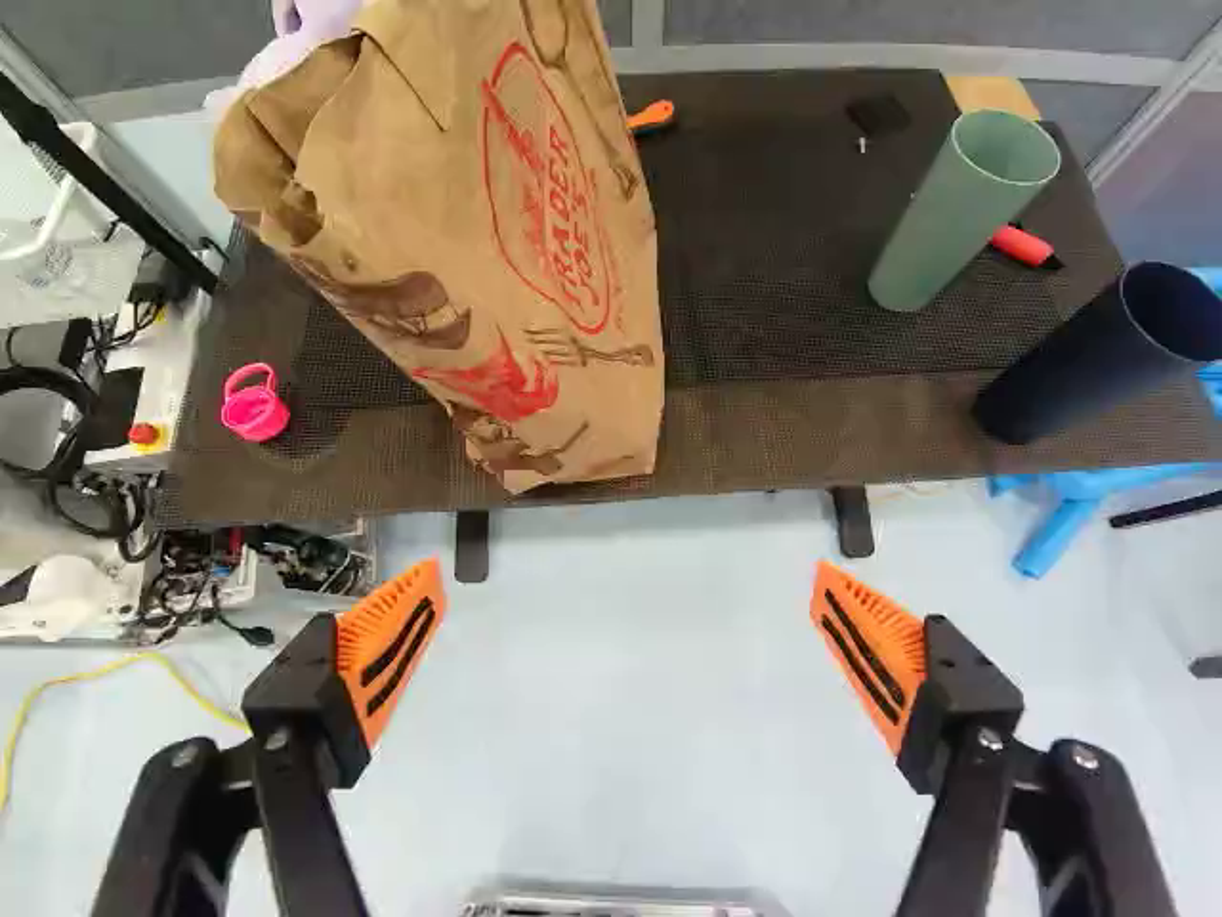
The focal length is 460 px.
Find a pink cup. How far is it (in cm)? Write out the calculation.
Pixel: (256, 405)
Opposite edges: (222, 403), (283, 403)
Apparent size = 283 − 222 = 61 px
Real size ≈ 6.0 cm
Distance = focal length × real size ÷ apparent size = 460 × 6.0 ÷ 61 = 45.2 cm
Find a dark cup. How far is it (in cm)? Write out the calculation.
Pixel: (1098, 356)
Opposite edges: (1077, 314), (1118, 402)
Apparent size = √((1118 − 1077)² + (402 − 314)²) = 97 px
Real size ≈ 7.8 cm
Distance = focal length × real size ÷ apparent size = 460 × 7.8 ÷ 97 = 37.0 cm
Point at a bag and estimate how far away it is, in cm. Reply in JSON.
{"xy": [527, 249], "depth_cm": 29.3}
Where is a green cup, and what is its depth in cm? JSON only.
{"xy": [965, 211], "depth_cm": 37.9}
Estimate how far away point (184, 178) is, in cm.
74.0
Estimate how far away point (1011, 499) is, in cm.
114.9
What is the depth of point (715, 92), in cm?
63.9
